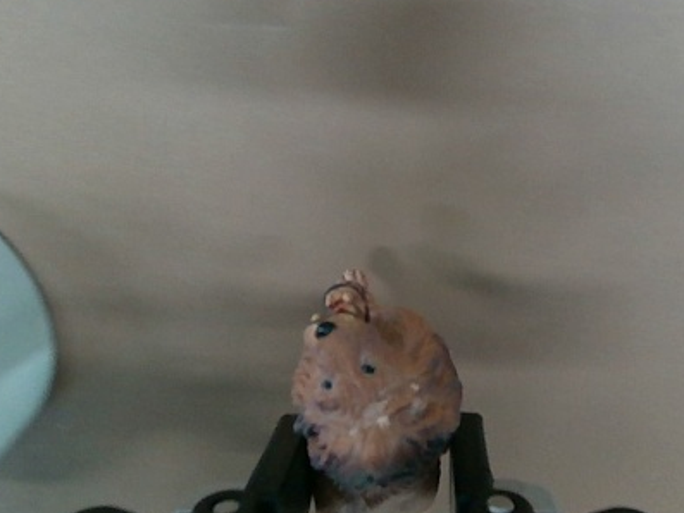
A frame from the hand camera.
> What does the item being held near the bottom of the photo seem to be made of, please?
Painted resin or ceramic, it seems
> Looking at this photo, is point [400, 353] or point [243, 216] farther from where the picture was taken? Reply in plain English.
The farther one is point [243, 216].
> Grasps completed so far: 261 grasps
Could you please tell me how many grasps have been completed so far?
So far, 261 grasps have been completed.
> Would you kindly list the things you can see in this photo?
I can see a brown animal-like figurine held between black gripper fingers, part of a pale blue-green round object, and a beige surface.
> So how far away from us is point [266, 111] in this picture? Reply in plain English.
The camera is 197 mm from point [266, 111].
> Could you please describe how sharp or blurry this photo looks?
The photo looks rather soft and slightly blurry.
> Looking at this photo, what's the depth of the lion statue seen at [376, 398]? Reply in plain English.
Depth: 126 mm.
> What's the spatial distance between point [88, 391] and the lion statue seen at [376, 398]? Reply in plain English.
Best guess: 156 mm.
